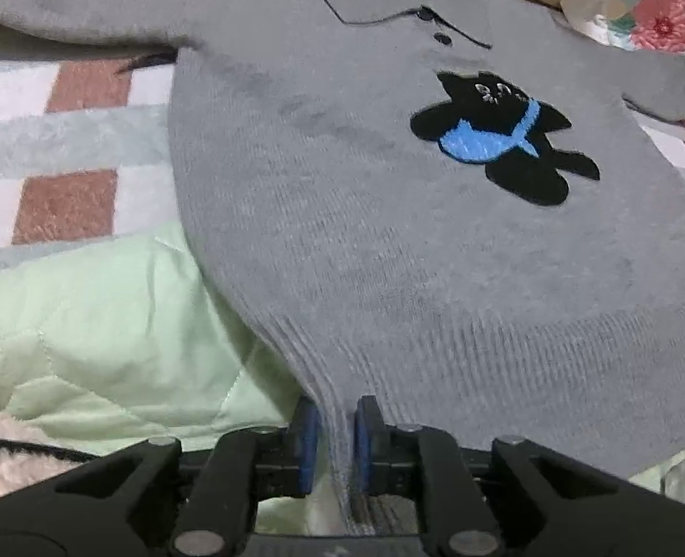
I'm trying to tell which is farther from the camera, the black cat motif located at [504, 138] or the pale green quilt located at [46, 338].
black cat motif

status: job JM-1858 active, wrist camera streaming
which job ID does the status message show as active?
The active job is JM-1858.

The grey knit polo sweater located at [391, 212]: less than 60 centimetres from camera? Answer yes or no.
Yes

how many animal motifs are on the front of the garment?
There is one animal motif on the front.

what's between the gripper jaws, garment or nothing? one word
Garment

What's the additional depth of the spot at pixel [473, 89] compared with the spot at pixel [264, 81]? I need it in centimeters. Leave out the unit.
6.8

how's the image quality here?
A bit soft and grainy

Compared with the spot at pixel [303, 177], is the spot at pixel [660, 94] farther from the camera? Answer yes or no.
Yes

